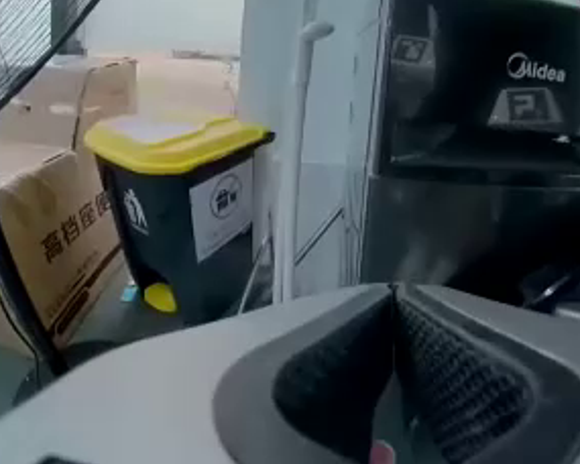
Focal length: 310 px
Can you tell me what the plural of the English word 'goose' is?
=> Geese
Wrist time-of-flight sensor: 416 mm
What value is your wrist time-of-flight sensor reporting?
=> 416 mm
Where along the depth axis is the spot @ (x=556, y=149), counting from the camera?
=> 162 mm
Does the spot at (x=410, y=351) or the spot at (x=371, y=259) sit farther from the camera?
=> The spot at (x=371, y=259)
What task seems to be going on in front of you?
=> The task isn't clear, but the gripper seems to be closing near a small pinkish thing, with a bin and a Midea appliance in view.
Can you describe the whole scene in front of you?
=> My gripper, with dark textured pads, fills the bottom of the view. Behind it are a dark pedal bin, cardboard boxes with Chinese writing on the left, and a glossy black Midea appliance on the right. A pale upright pole stands between the bin and the appliance.
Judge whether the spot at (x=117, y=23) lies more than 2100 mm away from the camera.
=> Nope
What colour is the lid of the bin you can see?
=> Yellow
